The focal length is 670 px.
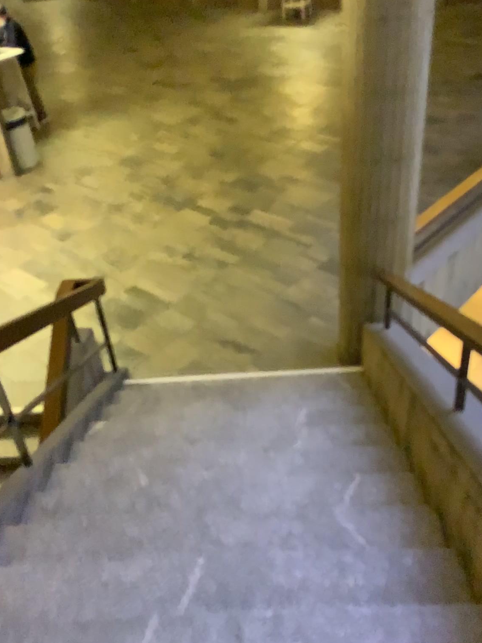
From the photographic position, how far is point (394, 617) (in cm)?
217

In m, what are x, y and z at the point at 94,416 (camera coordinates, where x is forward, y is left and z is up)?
(4.46, 0.97, -0.63)

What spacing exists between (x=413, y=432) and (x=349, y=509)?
0.54 meters

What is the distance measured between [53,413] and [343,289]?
224 centimetres

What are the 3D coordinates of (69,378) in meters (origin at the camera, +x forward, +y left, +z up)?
(4.78, 1.22, -0.40)

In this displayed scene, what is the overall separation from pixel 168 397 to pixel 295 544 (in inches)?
91.7

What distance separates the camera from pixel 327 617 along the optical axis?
2.22 m

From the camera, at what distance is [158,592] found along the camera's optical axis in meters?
2.44

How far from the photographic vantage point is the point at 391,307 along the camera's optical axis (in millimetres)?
4522

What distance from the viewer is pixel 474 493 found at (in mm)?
2234

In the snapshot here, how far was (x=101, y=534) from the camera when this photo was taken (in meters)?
2.90

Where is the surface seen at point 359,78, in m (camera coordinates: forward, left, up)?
(4.12, -0.72, 1.47)

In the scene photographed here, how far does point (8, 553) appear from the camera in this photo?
9.13 ft

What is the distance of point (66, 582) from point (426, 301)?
198cm

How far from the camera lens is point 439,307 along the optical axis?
9.96 feet

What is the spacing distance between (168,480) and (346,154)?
95.4 inches

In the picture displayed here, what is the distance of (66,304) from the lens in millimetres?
3817

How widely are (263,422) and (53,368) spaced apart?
1.33 m
